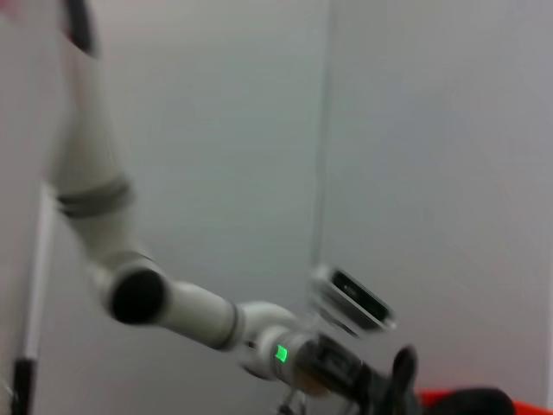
<question>Under 2 m from the camera, the surface at column 241, row 382?
A: Yes B: No</question>
<answer>A</answer>
<question>Are the camera and the surface at column 180, row 362 separated by more than 1 m?
A: Yes B: No</question>
<answer>B</answer>
<question>How far is the surface at column 165, row 119 from where the picture was taken?
A: 2.98 m B: 1.52 m C: 5.85 m D: 0.77 m</question>
<answer>D</answer>
<question>How far away from the viewer does the surface at column 232, row 136 sit?
A: 0.79 m B: 1.72 m</question>
<answer>A</answer>
<question>Depth reading at the surface at column 385, row 200?
A: 1.35 m B: 2.25 m C: 0.49 m D: 0.81 m</question>
<answer>D</answer>
